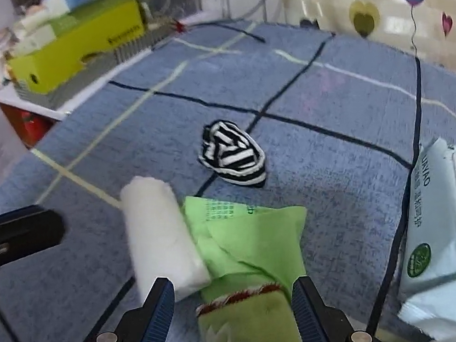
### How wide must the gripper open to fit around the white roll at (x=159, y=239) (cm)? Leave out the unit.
4.5

